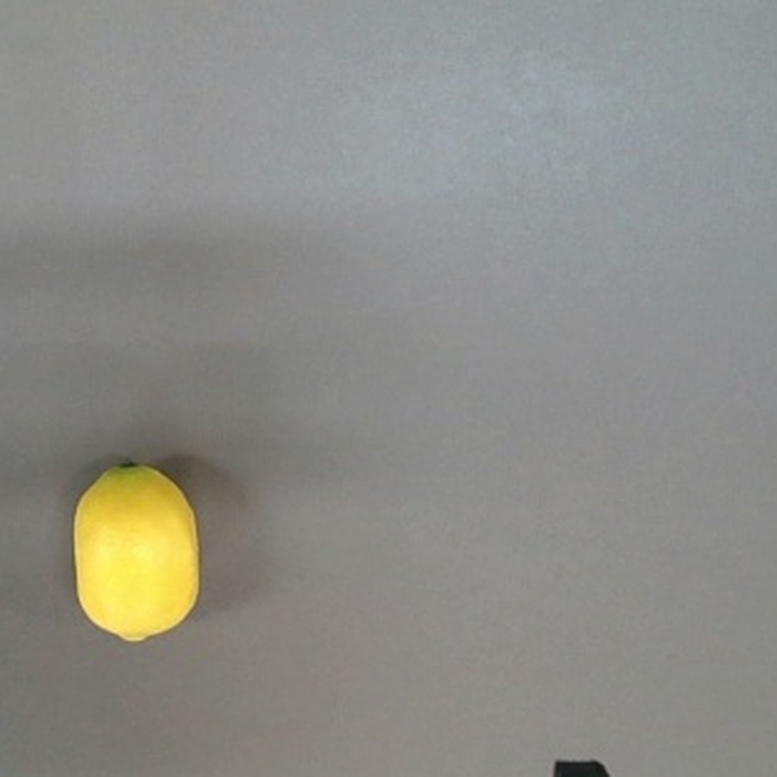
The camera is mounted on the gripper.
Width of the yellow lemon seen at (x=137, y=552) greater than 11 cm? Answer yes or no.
No.

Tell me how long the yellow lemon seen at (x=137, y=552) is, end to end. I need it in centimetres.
8.5

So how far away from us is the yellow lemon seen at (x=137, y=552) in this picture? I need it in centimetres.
45.1

